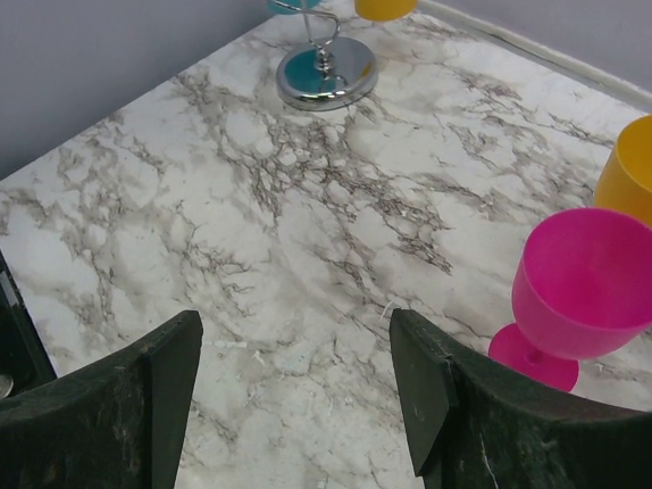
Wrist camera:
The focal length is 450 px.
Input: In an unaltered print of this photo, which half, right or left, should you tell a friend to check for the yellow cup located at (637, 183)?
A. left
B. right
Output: B
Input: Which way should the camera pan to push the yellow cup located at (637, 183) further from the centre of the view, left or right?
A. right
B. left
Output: B
